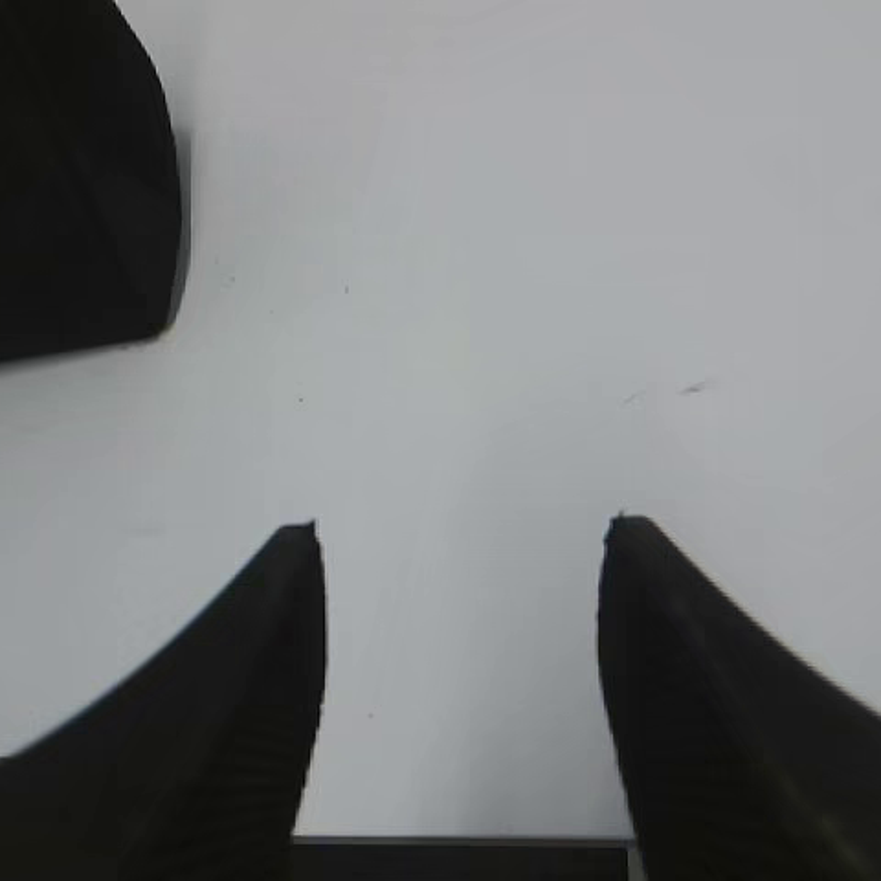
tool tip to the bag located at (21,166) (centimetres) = 32.3
